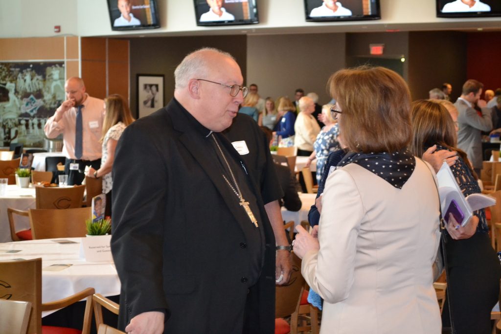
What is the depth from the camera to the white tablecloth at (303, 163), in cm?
910.2
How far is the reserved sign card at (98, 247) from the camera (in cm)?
345.5
